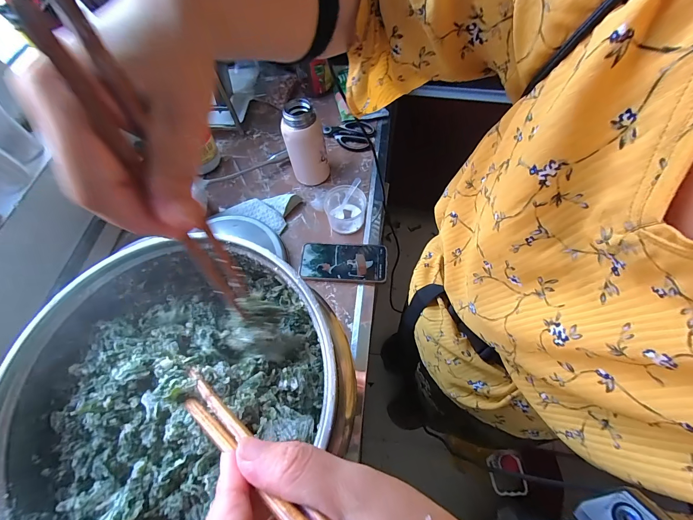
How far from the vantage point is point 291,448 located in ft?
0.431

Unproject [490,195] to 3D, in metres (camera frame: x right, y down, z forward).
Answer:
(0.118, -0.053, 0.251)

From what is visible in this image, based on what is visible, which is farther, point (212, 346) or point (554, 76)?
point (212, 346)

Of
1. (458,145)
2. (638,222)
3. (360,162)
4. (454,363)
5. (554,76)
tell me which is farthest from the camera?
(458,145)

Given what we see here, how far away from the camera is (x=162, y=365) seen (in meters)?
0.207

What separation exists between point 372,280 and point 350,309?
68 millimetres

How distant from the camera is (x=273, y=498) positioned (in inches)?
4.88

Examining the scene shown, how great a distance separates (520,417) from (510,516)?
813 mm

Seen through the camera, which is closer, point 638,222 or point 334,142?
point 638,222

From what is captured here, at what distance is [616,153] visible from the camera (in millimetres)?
161

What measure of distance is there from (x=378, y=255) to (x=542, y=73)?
1.326ft

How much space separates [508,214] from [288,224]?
48.1 cm

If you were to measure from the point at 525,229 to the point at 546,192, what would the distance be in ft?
0.101

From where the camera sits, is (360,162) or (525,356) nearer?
(525,356)

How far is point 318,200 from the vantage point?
660 millimetres

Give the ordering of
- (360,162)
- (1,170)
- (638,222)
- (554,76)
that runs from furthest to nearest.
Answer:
(360,162)
(1,170)
(554,76)
(638,222)

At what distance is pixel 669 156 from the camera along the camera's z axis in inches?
5.46

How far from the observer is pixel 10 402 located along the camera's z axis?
0.232 metres

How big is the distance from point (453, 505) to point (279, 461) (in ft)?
3.648

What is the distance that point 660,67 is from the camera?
0.444 feet

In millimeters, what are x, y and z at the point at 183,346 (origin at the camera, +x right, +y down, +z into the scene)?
(-150, 80, 283)

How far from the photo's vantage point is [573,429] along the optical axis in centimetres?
25.9

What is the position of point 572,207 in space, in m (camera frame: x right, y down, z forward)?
(0.143, -0.033, 0.193)
